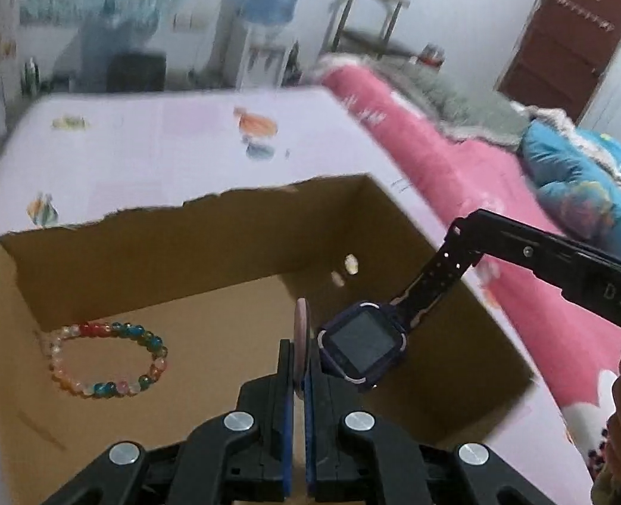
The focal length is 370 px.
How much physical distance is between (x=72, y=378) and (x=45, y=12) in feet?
6.14

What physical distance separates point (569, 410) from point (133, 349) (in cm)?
44.8

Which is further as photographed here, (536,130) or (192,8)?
(192,8)

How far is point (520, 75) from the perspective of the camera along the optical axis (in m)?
2.47

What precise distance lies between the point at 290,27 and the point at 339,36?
36.9 centimetres

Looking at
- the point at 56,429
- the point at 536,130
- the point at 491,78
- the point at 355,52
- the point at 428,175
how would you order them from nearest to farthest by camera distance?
1. the point at 56,429
2. the point at 428,175
3. the point at 536,130
4. the point at 355,52
5. the point at 491,78

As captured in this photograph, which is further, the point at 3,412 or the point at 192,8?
the point at 192,8

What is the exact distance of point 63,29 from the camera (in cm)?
123.1

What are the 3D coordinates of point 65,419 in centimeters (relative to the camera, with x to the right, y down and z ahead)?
(-17.7, 12.0, 20.1)

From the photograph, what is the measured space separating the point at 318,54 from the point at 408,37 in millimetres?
656

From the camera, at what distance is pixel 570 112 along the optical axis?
215.4 centimetres

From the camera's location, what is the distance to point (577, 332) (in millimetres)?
369

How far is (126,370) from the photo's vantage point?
0.24 meters

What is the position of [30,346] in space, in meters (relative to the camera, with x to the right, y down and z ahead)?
(-0.186, 0.062, 0.186)

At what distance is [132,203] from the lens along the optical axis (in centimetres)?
36.8

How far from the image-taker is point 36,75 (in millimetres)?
1238

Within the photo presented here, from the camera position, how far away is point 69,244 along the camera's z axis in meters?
0.20

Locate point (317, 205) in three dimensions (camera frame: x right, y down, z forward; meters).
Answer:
(0.006, -0.039, 0.304)

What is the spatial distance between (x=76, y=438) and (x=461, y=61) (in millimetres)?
3012

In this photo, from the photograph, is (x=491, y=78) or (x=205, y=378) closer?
(x=205, y=378)

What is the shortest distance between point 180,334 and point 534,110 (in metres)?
1.21

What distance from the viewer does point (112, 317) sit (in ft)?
0.88

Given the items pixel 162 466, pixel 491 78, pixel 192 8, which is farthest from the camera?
pixel 491 78
